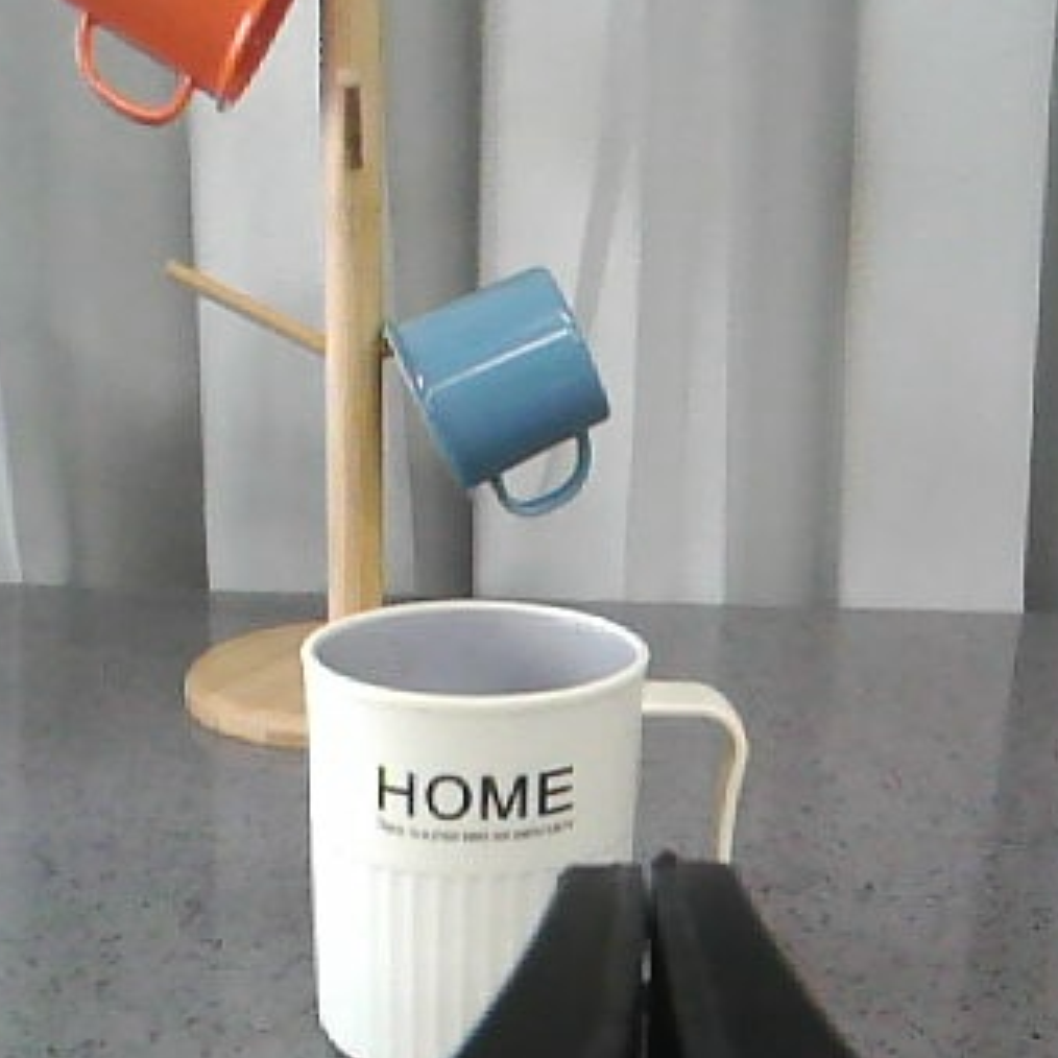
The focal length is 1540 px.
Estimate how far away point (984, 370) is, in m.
0.752
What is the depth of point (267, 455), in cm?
77.5
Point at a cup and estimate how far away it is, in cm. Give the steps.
Location: (496, 364)
Edge pixels: (433, 432), (594, 363)
Span in pixels = √((594 - 433)² + (432 - 363)²) = 175 px
Actual span ≈ 6.7 cm
Depth = focal length · actual span / span in pixels = 1540 · 6.7 / 175 = 59.0 cm
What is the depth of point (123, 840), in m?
0.483
